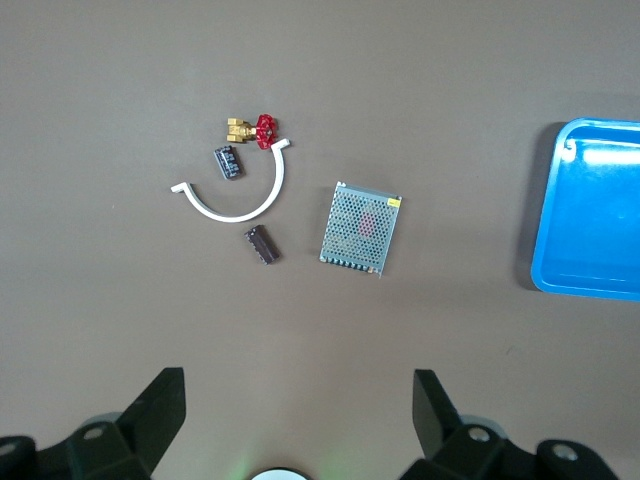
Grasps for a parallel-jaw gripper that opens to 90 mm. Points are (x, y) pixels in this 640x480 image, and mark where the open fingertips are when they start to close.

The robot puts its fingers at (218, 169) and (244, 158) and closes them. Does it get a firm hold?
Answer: Yes

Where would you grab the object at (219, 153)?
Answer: [[217, 168], [243, 156]]

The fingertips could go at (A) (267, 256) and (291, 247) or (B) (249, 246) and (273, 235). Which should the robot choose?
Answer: B

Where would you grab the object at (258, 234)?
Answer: [[252, 251], [274, 236]]

